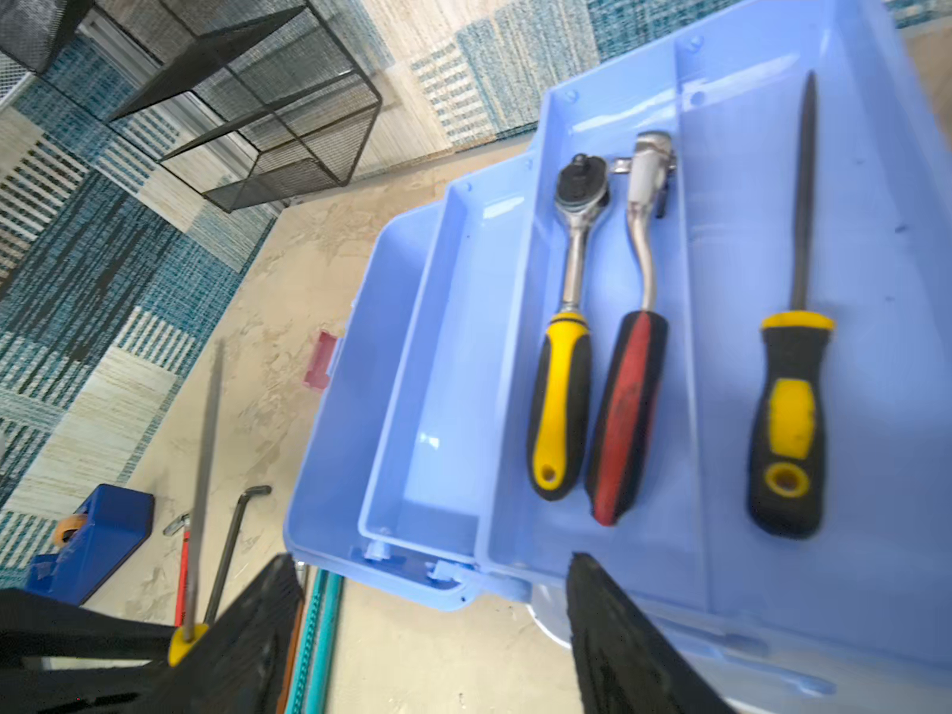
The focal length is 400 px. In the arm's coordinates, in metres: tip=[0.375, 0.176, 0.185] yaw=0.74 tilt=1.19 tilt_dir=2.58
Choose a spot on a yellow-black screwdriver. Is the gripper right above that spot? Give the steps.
Yellow-black screwdriver: pixel (788, 426)
Going straight down, the gripper lands at: (505, 603)
Gap right in the picture: about 0.086 m
Gap up in the picture: about 0.032 m
Picture right, in the arm's axes = (cos(yaw), sin(yaw)) = (cos(0.74), sin(0.74)) = (0.738, 0.674)
Picture up, in the arm's axes = (-sin(yaw), cos(yaw)) = (-0.674, 0.738)
Move = gap right * picture right + gap up * picture up = 0.086 * (0.738, 0.674) + 0.032 * (-0.674, 0.738) = (0.042, 0.082) m
Goal = tip + move = (0.375, 0.176) + (0.042, 0.082) = (0.417, 0.258) m
Distance to move = sqrt(0.042^2 + 0.082^2) = 0.092 m
Lined up (within 0.02 m)? 0.092 >= 0.02, so no
